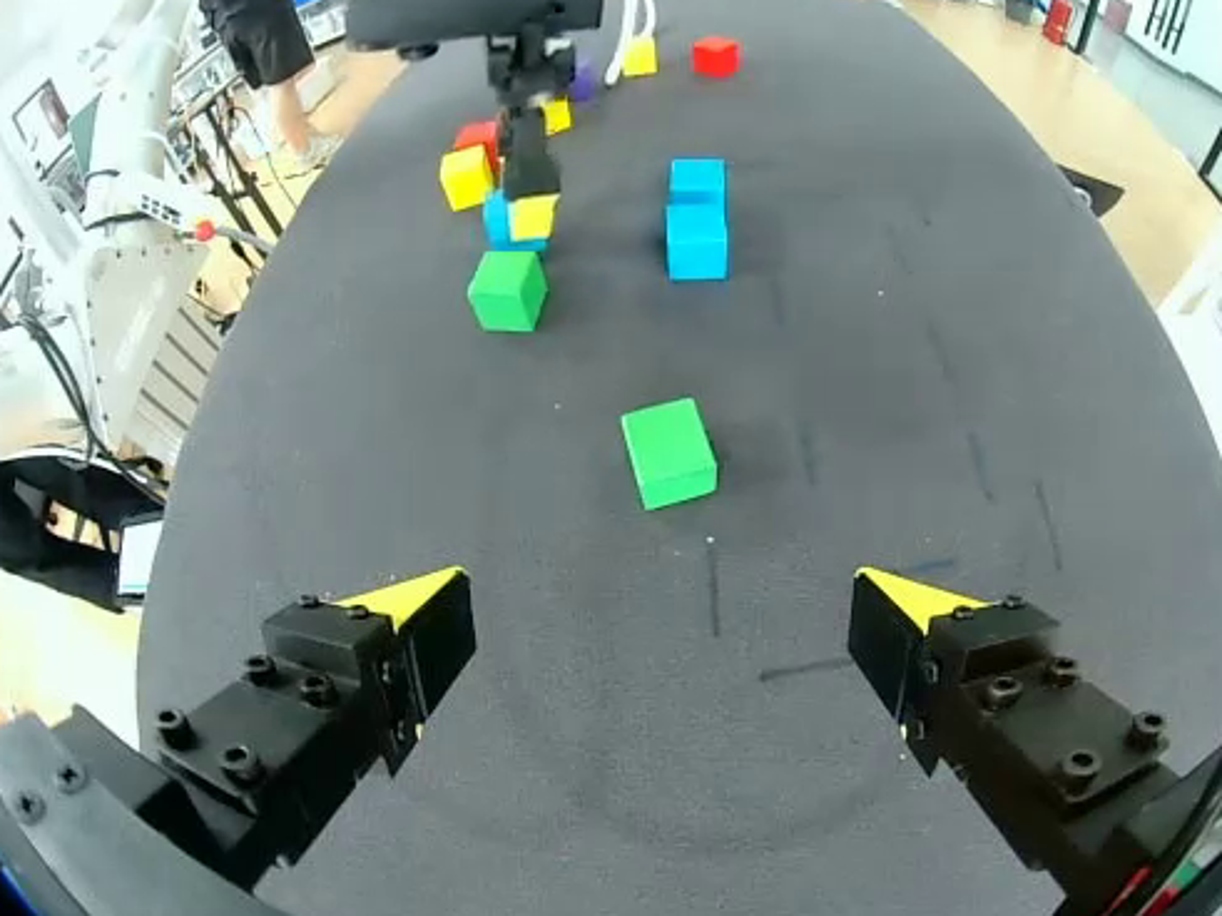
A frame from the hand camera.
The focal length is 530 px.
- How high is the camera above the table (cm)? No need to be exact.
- 21 cm
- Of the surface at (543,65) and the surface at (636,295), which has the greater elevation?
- The surface at (543,65)
